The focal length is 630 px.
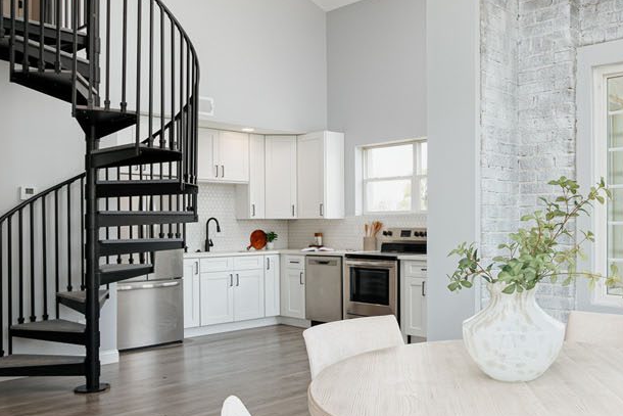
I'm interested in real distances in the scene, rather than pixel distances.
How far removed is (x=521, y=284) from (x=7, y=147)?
15.7 ft

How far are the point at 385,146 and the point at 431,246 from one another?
359 cm

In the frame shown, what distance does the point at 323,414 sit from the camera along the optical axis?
4.89 ft

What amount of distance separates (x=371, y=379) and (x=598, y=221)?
2.27 meters

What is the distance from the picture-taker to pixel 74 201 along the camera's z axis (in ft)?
18.3

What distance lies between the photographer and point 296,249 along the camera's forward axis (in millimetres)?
7664

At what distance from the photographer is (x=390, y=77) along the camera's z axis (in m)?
6.93

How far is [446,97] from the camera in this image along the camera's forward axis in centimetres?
356

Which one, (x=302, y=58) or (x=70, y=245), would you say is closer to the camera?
(x=70, y=245)

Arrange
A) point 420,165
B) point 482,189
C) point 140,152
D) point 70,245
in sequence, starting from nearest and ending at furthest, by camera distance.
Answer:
point 482,189 → point 140,152 → point 70,245 → point 420,165

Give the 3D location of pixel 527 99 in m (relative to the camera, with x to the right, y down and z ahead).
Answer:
(1.34, -0.66, 3.66)

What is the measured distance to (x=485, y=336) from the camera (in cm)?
170

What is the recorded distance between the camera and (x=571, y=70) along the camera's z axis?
3.49 metres

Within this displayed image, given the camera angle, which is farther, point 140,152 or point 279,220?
point 279,220

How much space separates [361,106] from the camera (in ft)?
23.9

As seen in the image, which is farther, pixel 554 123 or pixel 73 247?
pixel 73 247

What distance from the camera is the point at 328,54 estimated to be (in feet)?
25.7

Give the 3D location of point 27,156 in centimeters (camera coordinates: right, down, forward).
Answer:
(-219, -40, 550)

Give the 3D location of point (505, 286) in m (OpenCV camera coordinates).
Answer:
(0.55, 0.22, 1.67)

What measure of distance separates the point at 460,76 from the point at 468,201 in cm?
72

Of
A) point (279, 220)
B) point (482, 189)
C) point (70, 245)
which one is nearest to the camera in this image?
point (482, 189)

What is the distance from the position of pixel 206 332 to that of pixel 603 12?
16.7ft

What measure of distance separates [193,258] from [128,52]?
208cm
